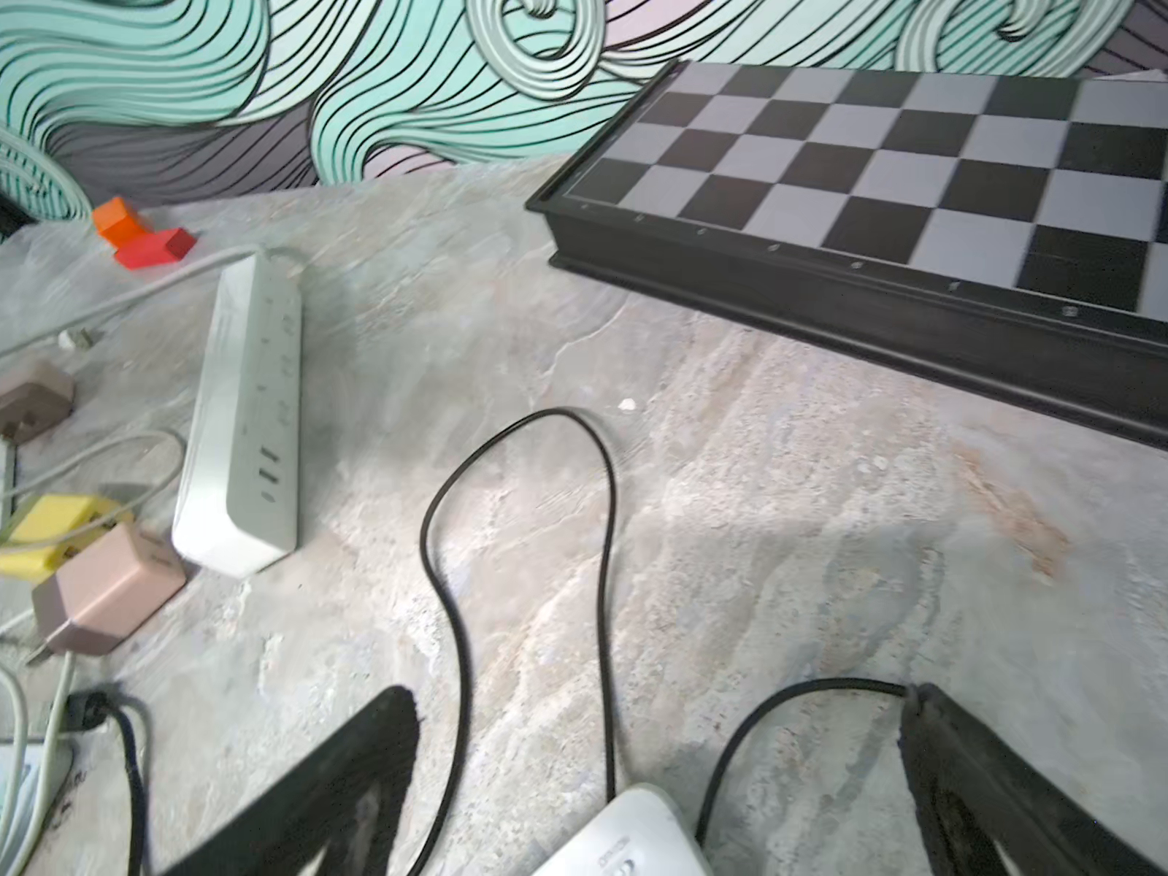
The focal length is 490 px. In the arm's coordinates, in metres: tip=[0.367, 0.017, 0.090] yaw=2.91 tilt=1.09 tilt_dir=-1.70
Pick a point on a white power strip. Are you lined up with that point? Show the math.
White power strip: at (238, 490)
Going straight down, the gripper lands at: (699, 755)
Error right in the image ~ -0.208 m
Error up in the image ~ 0.098 m
Image right, in the arm's axes = (cos(yaw), sin(yaw)) = (cos(2.91), sin(2.91)) = (-0.973, 0.230)
Image up, in the arm's axes = (-sin(yaw), cos(yaw)) = (-0.230, -0.973)
Move = error right * image right + error up * image up = -0.208 * (-0.973, 0.230) + 0.098 * (-0.230, -0.973) = (0.180, -0.143) m
Target = tip + move = (0.367, 0.017) + (0.180, -0.143) = (0.547, -0.126) m
Length of the move = sqrt(0.180**2 + (-0.143)**2) = 0.230 m
Lined up (within 0.02 m)? 0.230 >= 0.02, so no
